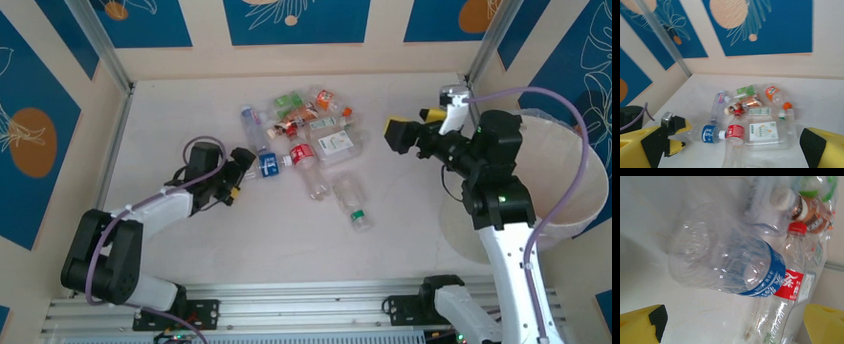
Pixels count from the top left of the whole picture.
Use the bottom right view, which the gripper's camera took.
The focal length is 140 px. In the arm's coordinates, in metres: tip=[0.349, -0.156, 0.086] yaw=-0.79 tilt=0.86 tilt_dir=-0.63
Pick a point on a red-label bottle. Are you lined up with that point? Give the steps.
Red-label bottle: at (792, 284)
Spot straight below the gripper: (683, 281)
Error right in the image: about 0.144 m
Error up in the image: about -0.044 m
Image right, in the arm's axes = (cos(yaw), sin(yaw)) = (cos(-0.79), sin(-0.79)) = (0.704, -0.710)
Image up, in the arm's axes = (-sin(yaw), cos(yaw)) = (0.710, 0.704)
Move = error right * image right + error up * image up = 0.144 * (0.704, -0.710) + (-0.044) * (0.710, 0.704) = (0.070, -0.133) m
New position = tip + move = (0.349, -0.156) + (0.070, -0.133) = (0.419, -0.289) m
Distance to move = sqrt(0.070^2 + (-0.133)^2) = 0.150 m
Lined up (within 0.02 m)? 0.150 >= 0.02, so no
